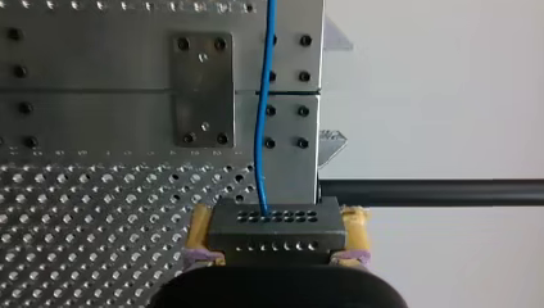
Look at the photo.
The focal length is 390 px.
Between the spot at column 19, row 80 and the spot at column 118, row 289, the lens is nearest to the spot at column 19, row 80.
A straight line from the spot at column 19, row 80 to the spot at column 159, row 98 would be 5 in long.
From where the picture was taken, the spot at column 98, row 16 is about 13 in away.
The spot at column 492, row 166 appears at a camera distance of 16 in.
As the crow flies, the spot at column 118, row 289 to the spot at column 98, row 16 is 10 in.
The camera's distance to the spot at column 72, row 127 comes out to 13 in.
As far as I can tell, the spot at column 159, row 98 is 13 in from the camera.
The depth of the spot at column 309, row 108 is 13 in.
